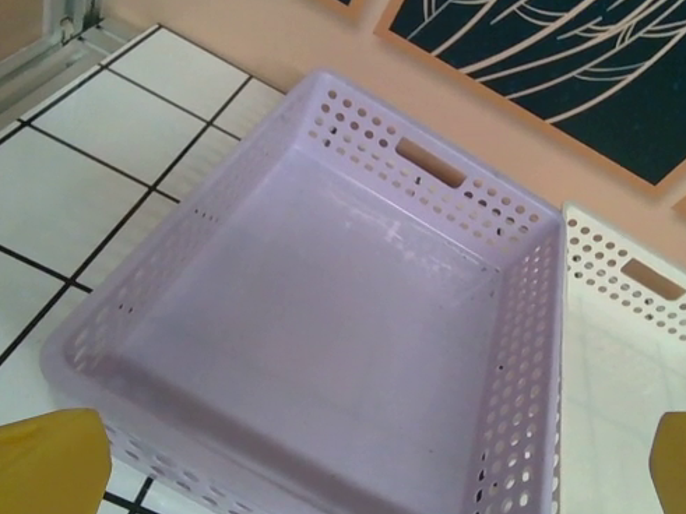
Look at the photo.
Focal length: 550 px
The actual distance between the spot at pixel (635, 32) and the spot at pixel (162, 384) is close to 45.4 centimeters.
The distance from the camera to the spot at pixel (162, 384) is 32.9 centimeters.
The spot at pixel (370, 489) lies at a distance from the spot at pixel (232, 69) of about 41.0 centimeters.
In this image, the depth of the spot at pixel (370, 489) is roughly 34.2 centimeters.
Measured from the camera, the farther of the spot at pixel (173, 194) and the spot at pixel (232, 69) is the spot at pixel (232, 69).
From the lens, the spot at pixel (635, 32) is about 44.5 centimeters away.
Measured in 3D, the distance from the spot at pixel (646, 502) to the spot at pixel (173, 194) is 43.6 centimeters.
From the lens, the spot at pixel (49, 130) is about 41.0 centimeters away.
